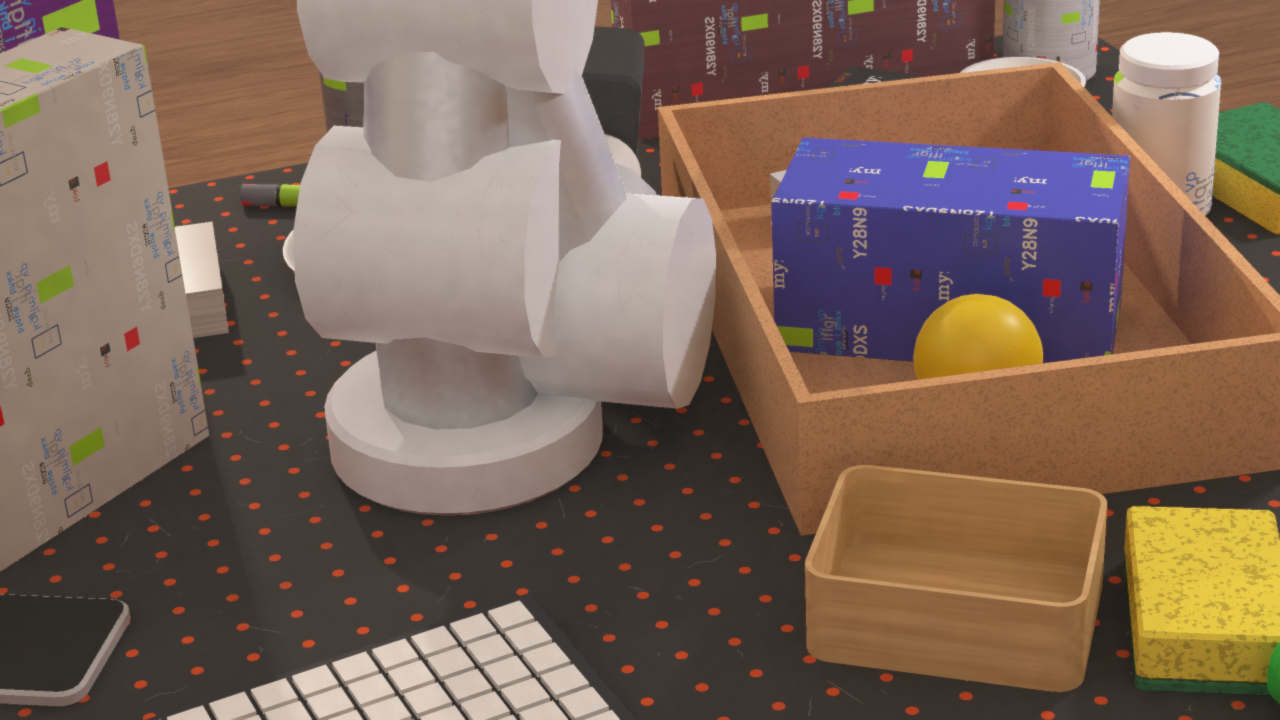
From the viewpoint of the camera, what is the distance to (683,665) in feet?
3.337

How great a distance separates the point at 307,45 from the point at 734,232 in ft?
1.262

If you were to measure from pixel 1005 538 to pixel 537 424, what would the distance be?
0.798ft

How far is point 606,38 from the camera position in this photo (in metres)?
1.282

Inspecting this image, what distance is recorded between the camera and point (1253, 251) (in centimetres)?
135.0

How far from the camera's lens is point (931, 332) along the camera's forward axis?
3.815 ft

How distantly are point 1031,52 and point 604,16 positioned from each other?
1.993m

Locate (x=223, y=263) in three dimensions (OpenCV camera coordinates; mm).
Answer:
(-260, -60, 1407)

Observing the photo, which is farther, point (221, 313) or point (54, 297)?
point (221, 313)

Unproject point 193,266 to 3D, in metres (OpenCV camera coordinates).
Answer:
(-0.265, -0.056, 1.338)

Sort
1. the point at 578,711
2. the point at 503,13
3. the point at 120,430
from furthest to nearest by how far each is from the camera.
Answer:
1. the point at 120,430
2. the point at 503,13
3. the point at 578,711

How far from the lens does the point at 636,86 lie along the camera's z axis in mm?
1250

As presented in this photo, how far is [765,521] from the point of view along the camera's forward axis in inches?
44.00

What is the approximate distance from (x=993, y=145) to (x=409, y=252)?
1.635ft

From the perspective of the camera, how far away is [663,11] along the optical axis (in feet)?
4.935

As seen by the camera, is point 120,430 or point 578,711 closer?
point 578,711

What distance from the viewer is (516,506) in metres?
1.142
